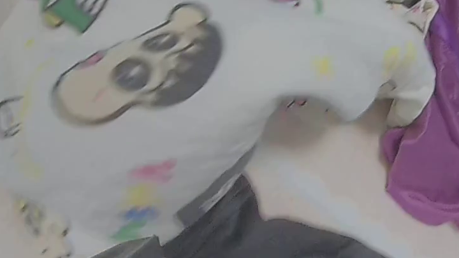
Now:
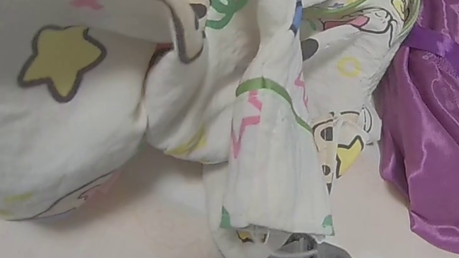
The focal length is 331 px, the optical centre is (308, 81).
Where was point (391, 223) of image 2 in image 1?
[373, 178]
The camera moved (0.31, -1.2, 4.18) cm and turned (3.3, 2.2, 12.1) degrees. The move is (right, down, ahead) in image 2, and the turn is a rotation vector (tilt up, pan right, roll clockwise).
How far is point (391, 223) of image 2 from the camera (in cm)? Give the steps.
Same point in image 1: (373, 178)
Lens distortion: too large to triangulate
Depth by eye ≈ 18.2 cm
